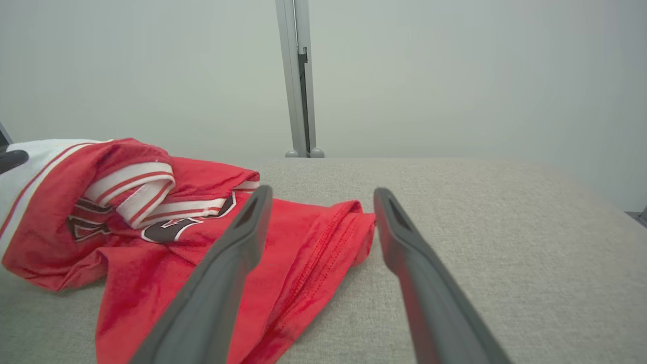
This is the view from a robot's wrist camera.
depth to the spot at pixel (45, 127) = 78.5cm.
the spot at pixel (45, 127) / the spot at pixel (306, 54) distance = 86.8cm.
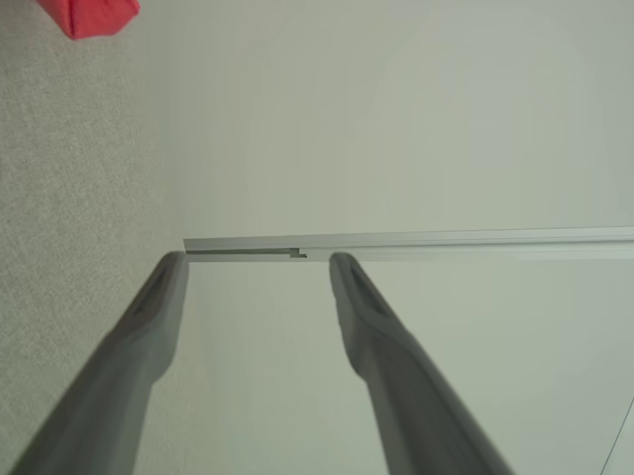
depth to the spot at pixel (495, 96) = 66.4cm.
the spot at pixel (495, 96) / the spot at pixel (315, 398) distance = 76.6cm.
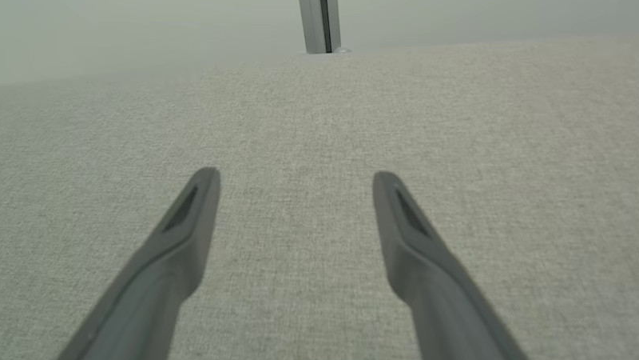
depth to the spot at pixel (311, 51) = 70.8cm.
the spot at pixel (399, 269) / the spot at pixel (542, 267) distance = 12.4cm.
